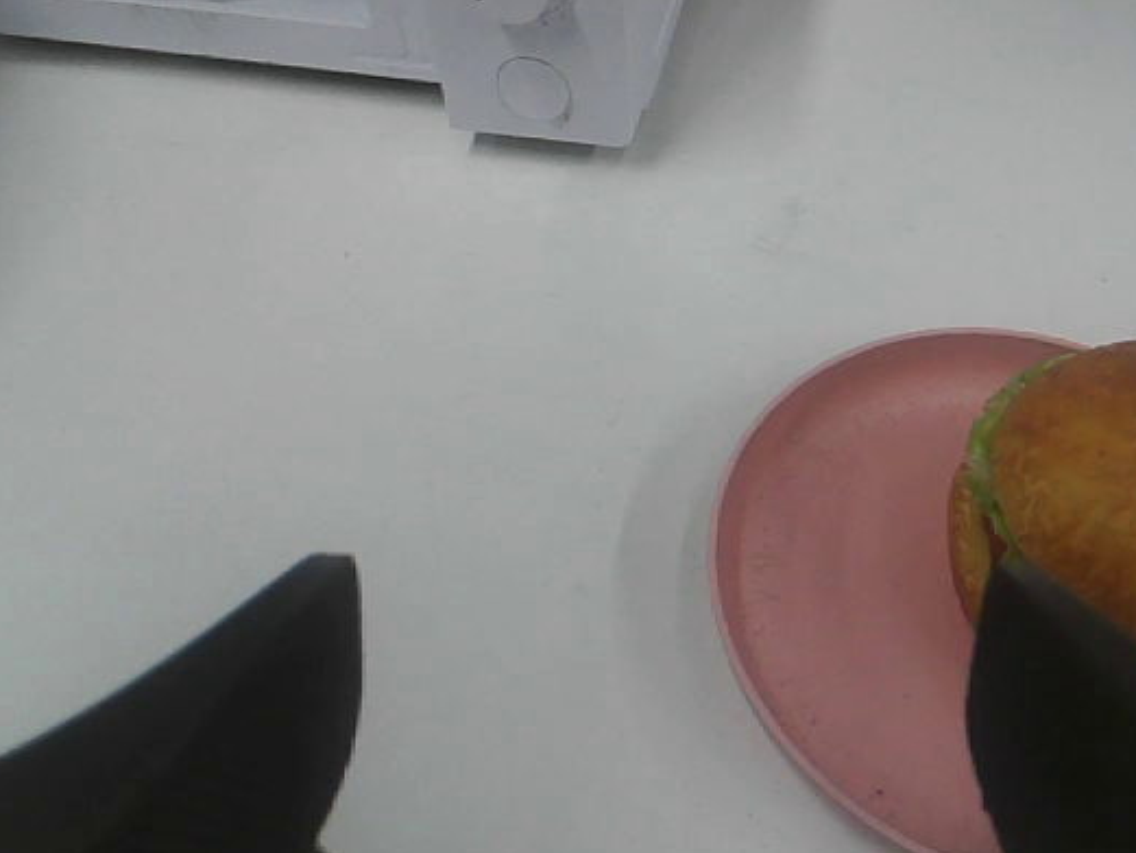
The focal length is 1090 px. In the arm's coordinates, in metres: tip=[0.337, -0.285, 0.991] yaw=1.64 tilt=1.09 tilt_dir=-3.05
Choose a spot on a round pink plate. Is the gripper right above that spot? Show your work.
Round pink plate: at (827, 546)
Going straight down, the gripper lands: below the picture
Offset right in the picture ≈ 0.051 m
Offset up in the picture ≈ 0.148 m
Picture right, in the arm's axes = (cos(yaw), sin(yaw)) = (cos(1.64), sin(1.64)) = (-0.069, 0.998)
Picture up, in the arm's axes = (-sin(yaw), cos(yaw)) = (-0.998, -0.069)
Move = offset right × picture right + offset up × picture up = 0.051 × (-0.069, 0.998) + 0.148 × (-0.998, -0.069) = (-0.151, 0.041) m
Target = tip + move = (0.337, -0.285) + (-0.151, 0.041) = (0.186, -0.244) m
Distance to move = √((-0.151)² + 0.041²) = 0.156 m
Lined up (within 0.02 m)? 0.156 ≥ 0.02, so no
